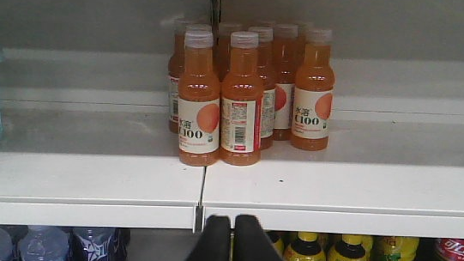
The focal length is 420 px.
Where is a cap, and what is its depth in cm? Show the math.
Pixel: (244, 39)
Opposite edges: (231, 39), (257, 39)
Apparent span = 257 - 231 = 26 px
Actual span ~ 3.7 cm
Distance = focal length * actual span / apparent span = 420 * 3.7 / 26 = 59.8 cm
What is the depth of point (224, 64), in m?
0.633
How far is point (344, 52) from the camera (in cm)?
81.3
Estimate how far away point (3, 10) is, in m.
0.789
